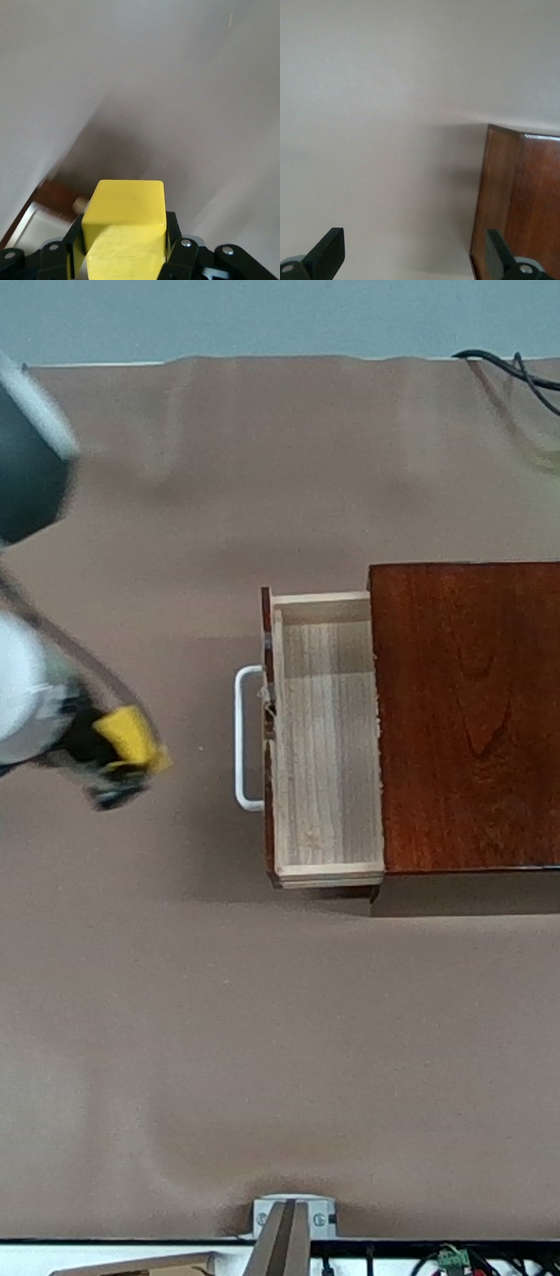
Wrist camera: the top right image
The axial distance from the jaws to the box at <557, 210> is 21.1cm.
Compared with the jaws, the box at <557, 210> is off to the right.
